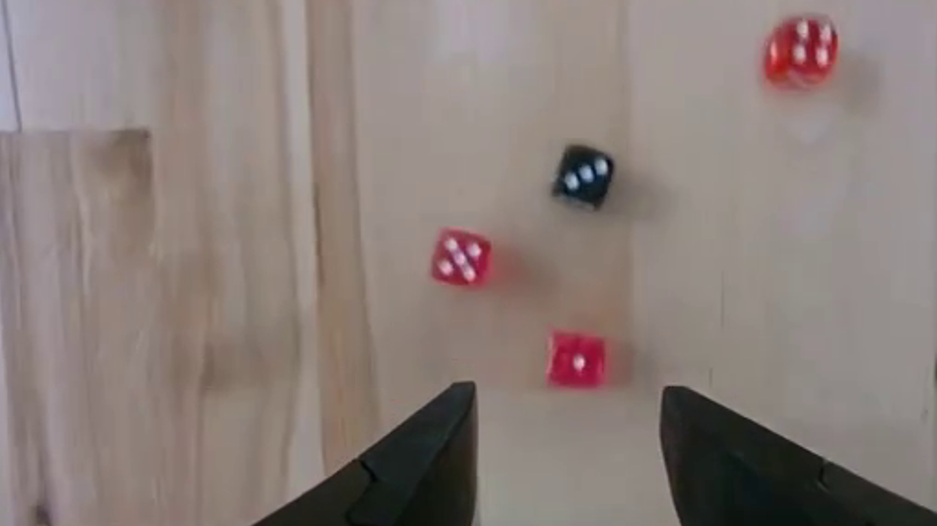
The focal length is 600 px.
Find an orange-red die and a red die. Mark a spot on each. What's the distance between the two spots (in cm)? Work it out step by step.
Orange-red die: pixel (801, 52), depth ≈ 16.1 cm
Red die: pixel (577, 359), depth ≈ 16.8 cm
Offset in the image plane ≈ 10.4 cm
Depth offset = 16.8 - 16.1 = 0.7 cm
Distance = sqrt(offset in the image plane^2 + depth offset^2) = sqrt(10.4^2 + 0.7^2) = 10.4 cm
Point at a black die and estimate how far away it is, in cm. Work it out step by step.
Pixel: (584, 175)
Edge pixels: (558, 166), (610, 183)
Apparent span = sqrt((610 - 558)^2 + (183 - 166)^2) = 55 px
Real span ≈ 1.5 cm
Distance = focal length * real span / apparent span = 600 * 1.5 / 55 = 16.4 cm
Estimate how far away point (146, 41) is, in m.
0.16
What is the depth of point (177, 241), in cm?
16.6
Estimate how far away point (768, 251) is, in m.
0.17
